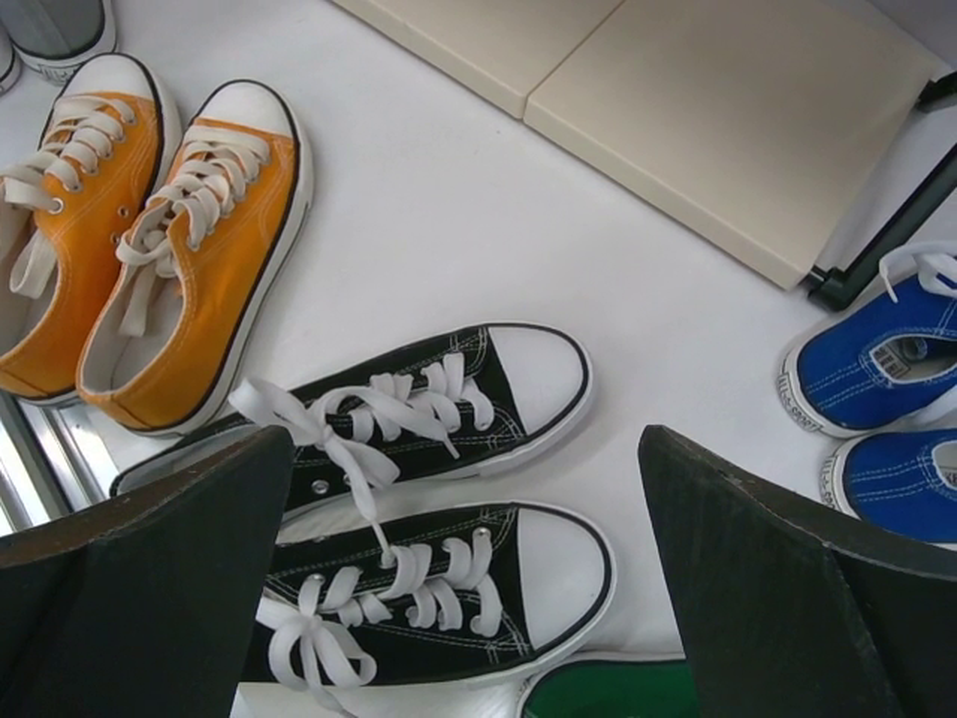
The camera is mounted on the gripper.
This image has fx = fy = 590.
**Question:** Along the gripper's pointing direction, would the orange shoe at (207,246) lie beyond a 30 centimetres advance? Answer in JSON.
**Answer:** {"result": false}

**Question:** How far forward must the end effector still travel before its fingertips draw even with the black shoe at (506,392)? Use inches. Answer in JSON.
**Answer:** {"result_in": 4.4}

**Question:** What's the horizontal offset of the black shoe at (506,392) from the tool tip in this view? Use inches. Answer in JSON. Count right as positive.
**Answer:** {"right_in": 0.8}

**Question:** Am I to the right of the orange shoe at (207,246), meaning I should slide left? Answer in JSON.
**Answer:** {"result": true}

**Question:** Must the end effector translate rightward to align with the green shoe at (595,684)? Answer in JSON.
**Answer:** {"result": true}

